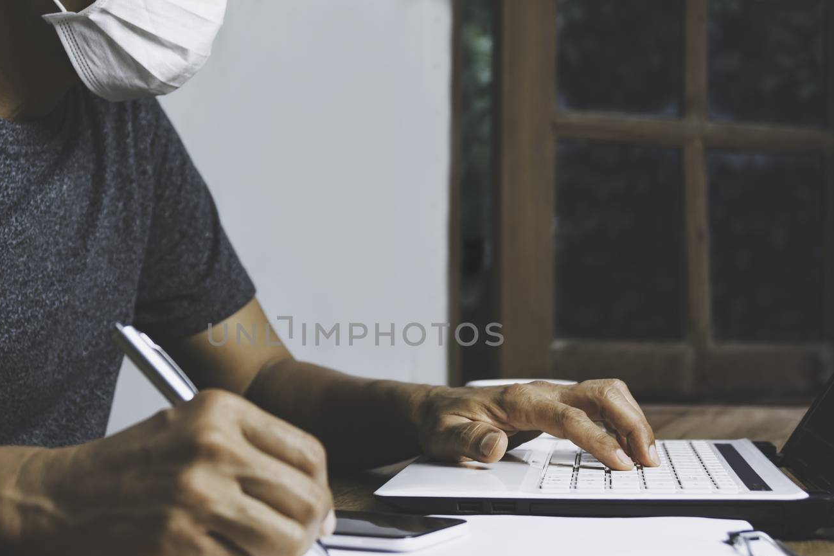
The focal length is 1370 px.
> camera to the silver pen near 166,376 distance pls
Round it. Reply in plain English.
Roughly 57 centimetres from the viewpoint.
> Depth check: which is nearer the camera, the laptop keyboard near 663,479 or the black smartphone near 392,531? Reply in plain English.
the black smartphone
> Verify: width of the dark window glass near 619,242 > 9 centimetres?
yep
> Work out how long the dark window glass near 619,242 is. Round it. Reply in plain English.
Approximately 29 centimetres.
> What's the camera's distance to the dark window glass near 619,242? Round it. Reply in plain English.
That's 206 centimetres.
